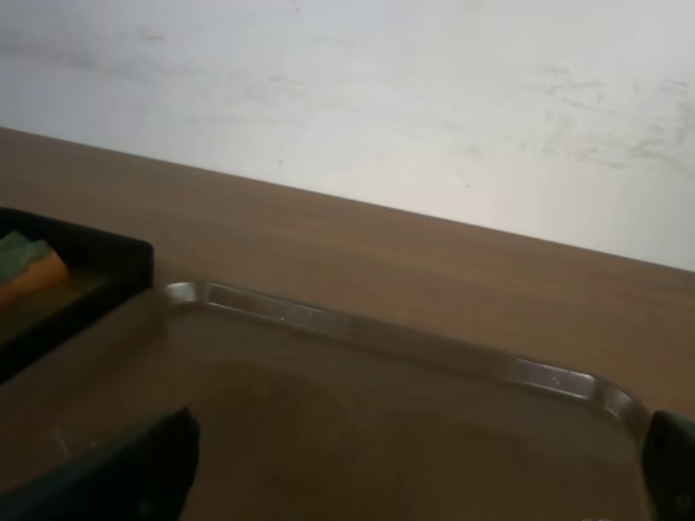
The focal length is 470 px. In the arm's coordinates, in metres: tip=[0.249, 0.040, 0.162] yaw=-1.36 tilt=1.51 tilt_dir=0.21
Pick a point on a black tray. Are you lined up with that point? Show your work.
Black tray: at (19, 333)
Going straight down, the gripper lands: below the image
Offset right in the image ≈ -0.243 m
Offset up in the image ≈ 0.171 m
Image right, in the arm's axes = (cos(yaw), sin(yaw)) = (cos(-1.36), sin(-1.36)) = (0.209, -0.978)
Image up, in the arm's axes = (-sin(yaw), cos(yaw)) = (0.978, 0.209)
Move = offset right × image right + offset up × image up = -0.243 × (0.209, -0.978) + 0.171 × (0.978, 0.209) = (0.116, 0.273) m
Goal = tip + move = (0.249, 0.040) + (0.116, 0.273) = (0.365, 0.313) m
Distance to move = √(0.116² + 0.273²) = 0.297 m
Lined up (within 0.02 m)? 0.297 ≥ 0.02, so no
